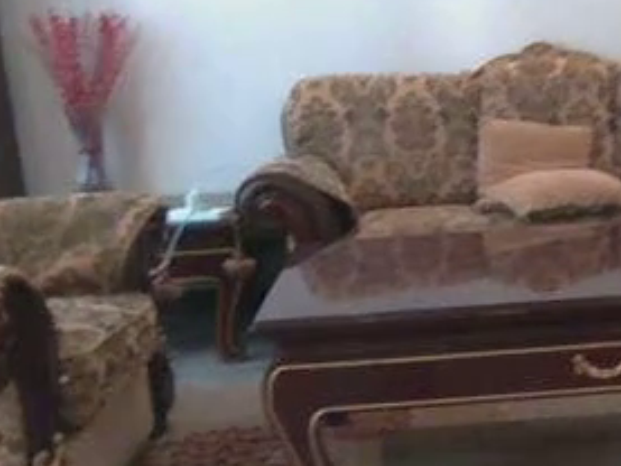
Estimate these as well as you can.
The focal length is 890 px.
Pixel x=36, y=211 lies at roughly 2.4 m from the camera.
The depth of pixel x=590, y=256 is 2.0 m.
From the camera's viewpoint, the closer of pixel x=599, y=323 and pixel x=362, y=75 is pixel x=599, y=323.
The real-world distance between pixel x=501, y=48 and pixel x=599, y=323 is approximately 2.3 m.
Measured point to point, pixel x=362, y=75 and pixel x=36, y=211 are 1.6 m apart.
